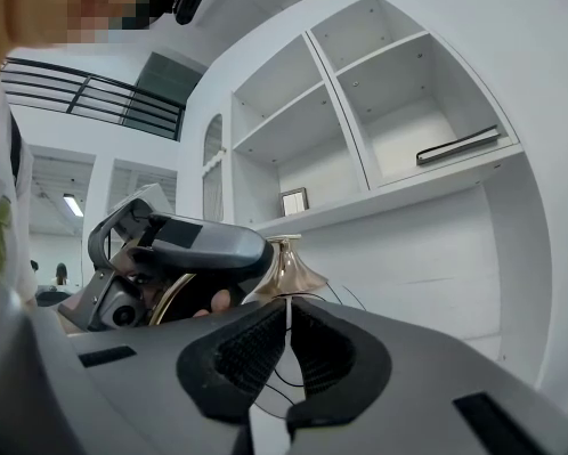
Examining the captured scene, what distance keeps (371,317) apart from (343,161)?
0.583 m

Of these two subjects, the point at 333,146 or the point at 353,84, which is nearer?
the point at 353,84

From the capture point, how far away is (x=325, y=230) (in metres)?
0.606

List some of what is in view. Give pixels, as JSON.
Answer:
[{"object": "cone", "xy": [292, 269]}]

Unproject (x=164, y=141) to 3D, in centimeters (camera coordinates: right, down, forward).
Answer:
(-158.9, -109.3, 186.5)

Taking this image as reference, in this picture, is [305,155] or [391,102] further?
[305,155]

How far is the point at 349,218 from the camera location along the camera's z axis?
506mm

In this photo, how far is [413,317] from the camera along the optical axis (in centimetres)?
40.7

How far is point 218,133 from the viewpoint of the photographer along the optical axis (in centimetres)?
66.6

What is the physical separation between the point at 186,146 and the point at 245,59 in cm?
119.6

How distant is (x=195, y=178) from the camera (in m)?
1.489

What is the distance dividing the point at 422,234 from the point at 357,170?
30.0 cm

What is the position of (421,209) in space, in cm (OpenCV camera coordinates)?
(39.0, -4.6, 40.5)

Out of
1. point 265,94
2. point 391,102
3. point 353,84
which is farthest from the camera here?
point 265,94

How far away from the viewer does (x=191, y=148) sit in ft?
5.478

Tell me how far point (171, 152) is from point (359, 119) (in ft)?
7.800

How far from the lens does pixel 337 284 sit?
57.3cm

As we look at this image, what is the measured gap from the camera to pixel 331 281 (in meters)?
0.588
